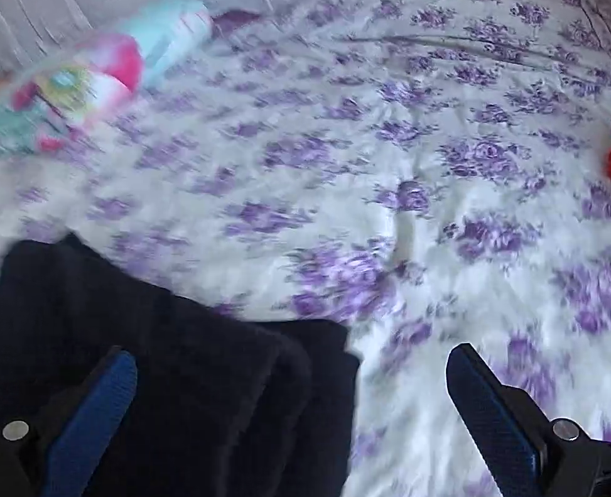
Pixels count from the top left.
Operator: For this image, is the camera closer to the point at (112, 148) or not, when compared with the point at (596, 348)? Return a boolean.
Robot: false
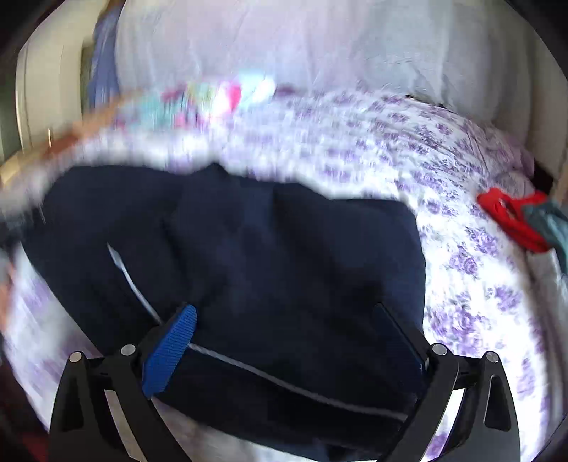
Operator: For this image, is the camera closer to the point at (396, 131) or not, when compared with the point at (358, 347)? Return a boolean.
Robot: false
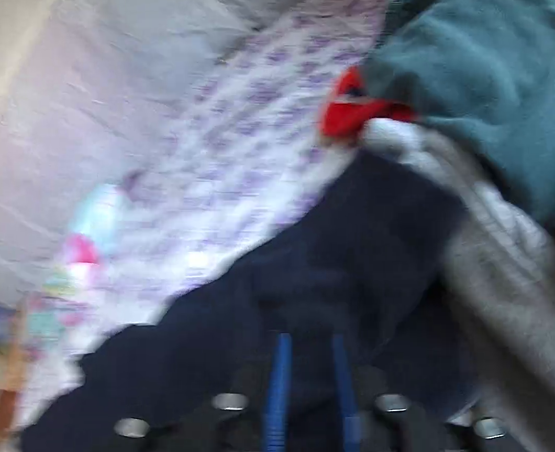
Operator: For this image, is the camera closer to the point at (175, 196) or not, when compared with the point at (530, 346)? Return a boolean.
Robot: false
